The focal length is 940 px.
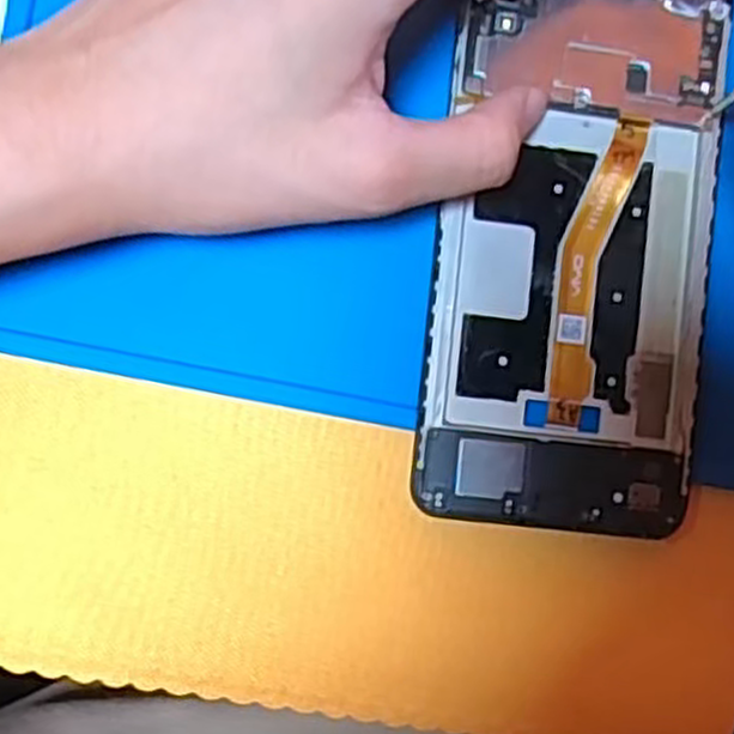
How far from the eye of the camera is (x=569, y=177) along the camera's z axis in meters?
0.25

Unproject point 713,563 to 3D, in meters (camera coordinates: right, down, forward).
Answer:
(0.092, 0.052, 0.238)

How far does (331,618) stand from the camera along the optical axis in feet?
0.78

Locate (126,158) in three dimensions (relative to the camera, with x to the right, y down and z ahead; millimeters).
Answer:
(-49, -42, 209)

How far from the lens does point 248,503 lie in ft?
0.79

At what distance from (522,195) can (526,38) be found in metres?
0.04

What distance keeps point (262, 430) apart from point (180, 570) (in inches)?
1.60

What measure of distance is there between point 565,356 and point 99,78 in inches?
4.83

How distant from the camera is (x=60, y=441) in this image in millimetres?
243

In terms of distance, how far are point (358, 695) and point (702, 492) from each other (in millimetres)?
106

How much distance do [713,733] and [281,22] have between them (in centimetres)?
20.2

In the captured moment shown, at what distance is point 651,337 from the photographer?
24.2cm

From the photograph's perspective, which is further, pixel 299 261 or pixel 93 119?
pixel 299 261

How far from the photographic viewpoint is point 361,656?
23.7 centimetres

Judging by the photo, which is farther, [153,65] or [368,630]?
[368,630]

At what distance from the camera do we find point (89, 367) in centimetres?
25.0

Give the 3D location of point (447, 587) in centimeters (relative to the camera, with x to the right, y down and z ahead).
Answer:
(2.1, 5.7, 23.8)

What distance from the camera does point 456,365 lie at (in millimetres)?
240

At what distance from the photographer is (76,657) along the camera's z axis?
23.8 cm

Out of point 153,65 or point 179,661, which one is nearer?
point 153,65

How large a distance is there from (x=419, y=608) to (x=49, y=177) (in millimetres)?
130
